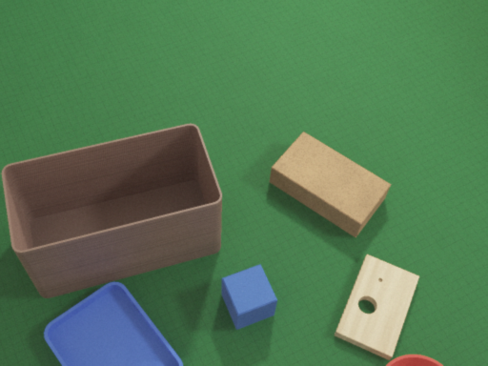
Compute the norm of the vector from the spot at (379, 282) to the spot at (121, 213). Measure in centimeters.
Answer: 25
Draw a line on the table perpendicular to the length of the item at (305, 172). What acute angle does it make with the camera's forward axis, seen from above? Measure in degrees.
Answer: 37
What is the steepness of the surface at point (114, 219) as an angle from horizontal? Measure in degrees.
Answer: 0
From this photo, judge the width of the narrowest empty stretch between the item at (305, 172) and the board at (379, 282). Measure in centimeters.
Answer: 2
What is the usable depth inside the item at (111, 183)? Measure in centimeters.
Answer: 9
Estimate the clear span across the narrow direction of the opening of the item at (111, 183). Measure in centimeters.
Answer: 8
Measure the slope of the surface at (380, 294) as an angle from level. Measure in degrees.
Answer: 0
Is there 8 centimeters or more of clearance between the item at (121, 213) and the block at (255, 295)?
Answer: no
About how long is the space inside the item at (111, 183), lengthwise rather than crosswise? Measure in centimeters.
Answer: 17
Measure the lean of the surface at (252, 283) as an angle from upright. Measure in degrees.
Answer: 90
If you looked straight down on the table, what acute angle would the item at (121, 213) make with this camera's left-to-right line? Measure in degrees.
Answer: 18
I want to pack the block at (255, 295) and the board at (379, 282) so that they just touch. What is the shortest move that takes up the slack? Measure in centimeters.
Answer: 6
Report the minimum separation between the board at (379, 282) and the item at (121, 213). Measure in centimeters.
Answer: 13
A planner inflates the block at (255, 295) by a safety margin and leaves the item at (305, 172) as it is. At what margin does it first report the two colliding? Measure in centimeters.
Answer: 9
